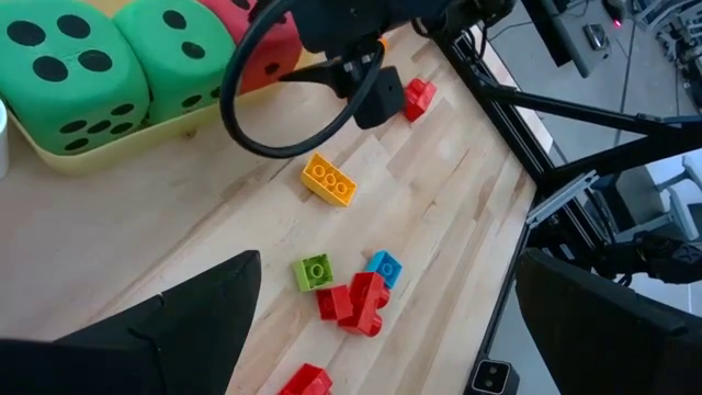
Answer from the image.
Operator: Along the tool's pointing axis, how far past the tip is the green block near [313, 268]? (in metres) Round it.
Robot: About 0.22 metres.
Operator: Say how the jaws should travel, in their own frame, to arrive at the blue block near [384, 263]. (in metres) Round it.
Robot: The hand-frame displacement from the fingertips to the blue block near [384, 263] is 0.02 metres to the right, 0.15 metres down and 0.26 metres forward.
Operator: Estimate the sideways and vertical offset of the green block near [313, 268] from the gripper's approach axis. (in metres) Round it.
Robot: To line the gripper up with the green block near [313, 268] in its own frame, it should move 0.05 metres to the left and 0.13 metres down.
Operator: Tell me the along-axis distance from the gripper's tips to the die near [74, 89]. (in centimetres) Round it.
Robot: The die near [74, 89]: 14 centimetres.
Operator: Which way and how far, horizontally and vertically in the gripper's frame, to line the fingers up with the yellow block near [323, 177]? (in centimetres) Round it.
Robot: You'd move 5 centimetres to the left and 6 centimetres down.
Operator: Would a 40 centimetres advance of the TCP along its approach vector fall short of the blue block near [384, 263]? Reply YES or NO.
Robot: NO
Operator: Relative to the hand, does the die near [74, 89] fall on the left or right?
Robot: Hmm, left.
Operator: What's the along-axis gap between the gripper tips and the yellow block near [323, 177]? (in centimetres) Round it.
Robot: 29 centimetres more.
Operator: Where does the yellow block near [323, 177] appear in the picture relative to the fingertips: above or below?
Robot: The yellow block near [323, 177] appears above the fingertips in the picture.
